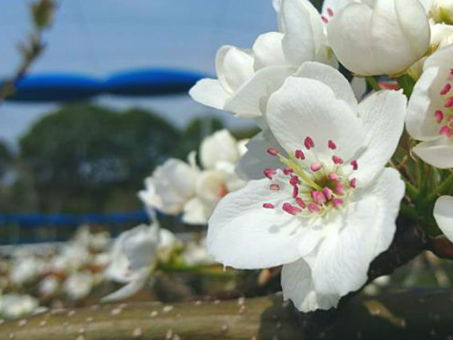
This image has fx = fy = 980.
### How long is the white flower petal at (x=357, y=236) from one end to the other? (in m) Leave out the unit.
0.022

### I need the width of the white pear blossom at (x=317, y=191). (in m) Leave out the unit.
0.037

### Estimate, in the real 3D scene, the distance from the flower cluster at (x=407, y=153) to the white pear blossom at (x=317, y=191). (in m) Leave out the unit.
0.018

